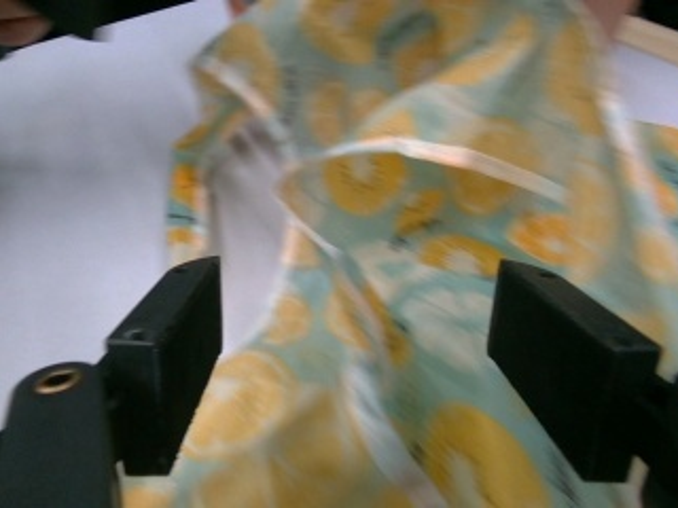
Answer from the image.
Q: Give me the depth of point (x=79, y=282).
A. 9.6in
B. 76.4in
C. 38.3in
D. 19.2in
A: A
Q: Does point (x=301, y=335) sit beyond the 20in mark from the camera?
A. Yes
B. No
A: B
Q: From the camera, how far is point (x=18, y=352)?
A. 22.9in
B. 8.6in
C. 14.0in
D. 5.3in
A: B
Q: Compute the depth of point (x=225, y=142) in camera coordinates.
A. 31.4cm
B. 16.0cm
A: A
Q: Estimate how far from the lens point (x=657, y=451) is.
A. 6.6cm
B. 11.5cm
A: A
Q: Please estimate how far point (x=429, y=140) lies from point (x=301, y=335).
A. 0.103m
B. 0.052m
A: A
